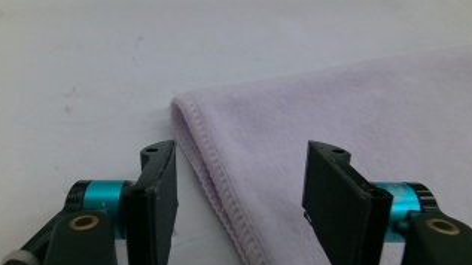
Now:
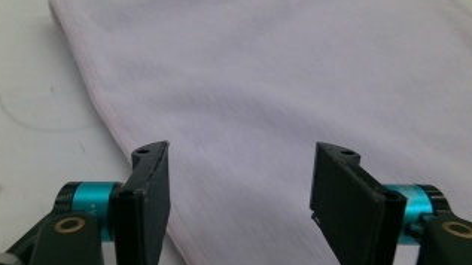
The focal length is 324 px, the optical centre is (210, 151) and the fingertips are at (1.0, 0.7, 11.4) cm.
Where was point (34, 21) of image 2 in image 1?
[146, 115]
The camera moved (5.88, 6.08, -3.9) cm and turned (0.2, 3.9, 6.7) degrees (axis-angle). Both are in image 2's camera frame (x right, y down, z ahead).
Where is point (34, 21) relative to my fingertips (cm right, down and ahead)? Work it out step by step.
Match in image 1: (146, 115)
Lens distortion: small
With the camera's turn undone = (146, 115) rotated by (-0.2, -3.9, -6.7) degrees = (119, 125)
Parallax in y = 125 - 21 = 104 px
Pixels from centre = 125 - 151 = -26 px
Depth = (focal length * move down - pixels from centre * move ahead) / parallax = (324 * 6.08 - (-26) * (-3.9)) / 104 = (1969.92 - 101.4) / 104 = 1868.52 / 104 = 18.0 cm
Right of the camera = (x - centre x) * depth / focal length = (34 - 210) * 18.0 / 324 = -9.8 cm
Down from the camera = (y - centre y) * depth / focal length = (21 - 151) * 18.0 / 324 = -7.2 cm
Offset = (right, down, depth) - fingertips = (-9.8, -7.2, 18.0) - (1.0, 0.7, 11.4) = (-10.8, -7.9, 6.6) cm
Is that point where the fingertips would close? no
